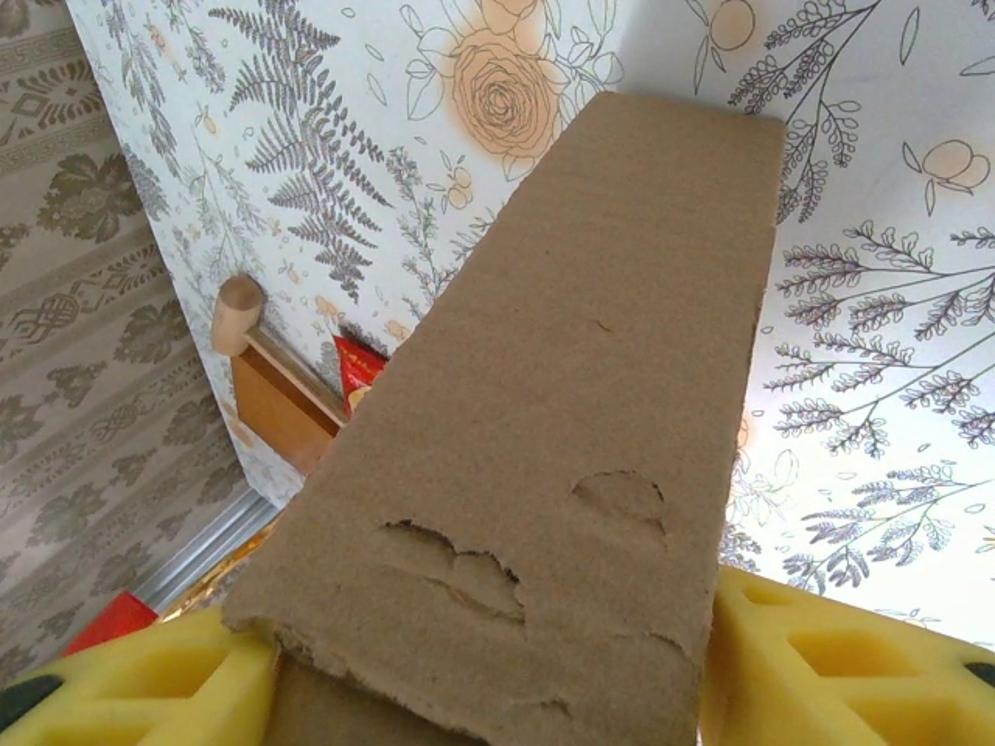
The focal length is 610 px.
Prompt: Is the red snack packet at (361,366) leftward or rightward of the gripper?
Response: left

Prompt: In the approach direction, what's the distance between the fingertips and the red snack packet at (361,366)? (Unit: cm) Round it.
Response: 25

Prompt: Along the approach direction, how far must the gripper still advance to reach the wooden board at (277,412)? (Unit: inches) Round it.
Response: 13

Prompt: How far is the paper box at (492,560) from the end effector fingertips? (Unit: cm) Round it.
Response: 2

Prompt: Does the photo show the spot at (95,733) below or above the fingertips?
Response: below

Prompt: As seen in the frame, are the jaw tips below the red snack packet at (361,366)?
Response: yes

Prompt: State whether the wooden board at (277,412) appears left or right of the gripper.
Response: left

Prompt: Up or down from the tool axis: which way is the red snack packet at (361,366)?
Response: down

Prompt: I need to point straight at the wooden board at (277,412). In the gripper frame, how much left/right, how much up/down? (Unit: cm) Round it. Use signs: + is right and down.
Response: [-17, 15]

